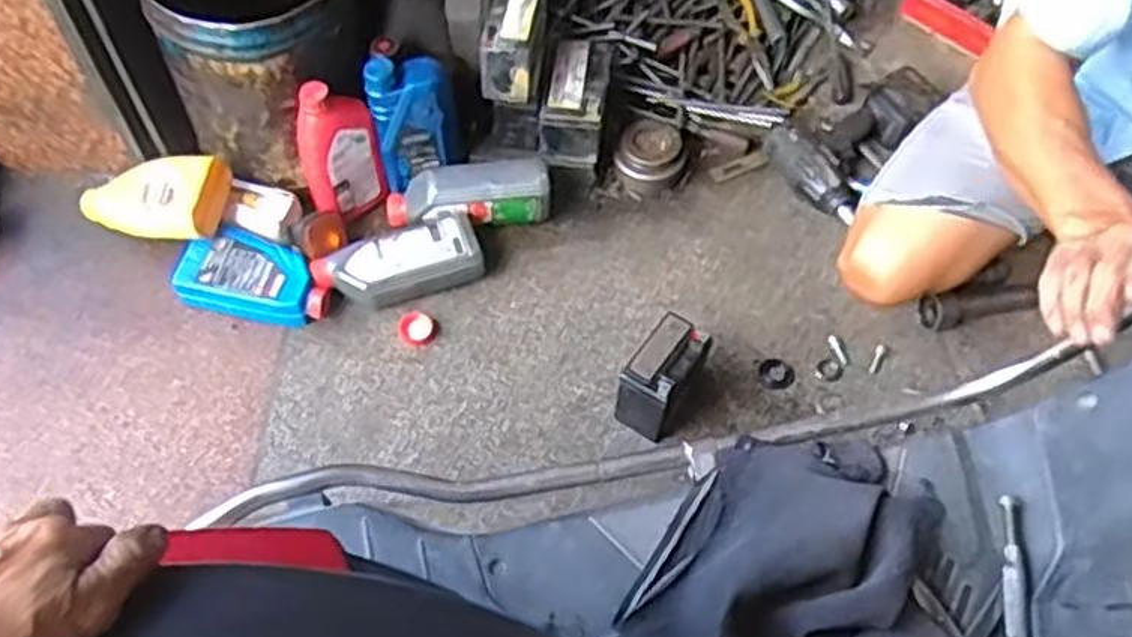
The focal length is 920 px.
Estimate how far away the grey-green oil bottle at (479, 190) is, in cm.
136.4
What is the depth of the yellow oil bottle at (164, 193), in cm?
138.4
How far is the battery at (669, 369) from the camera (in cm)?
120.4
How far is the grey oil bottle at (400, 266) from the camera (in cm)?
133.2
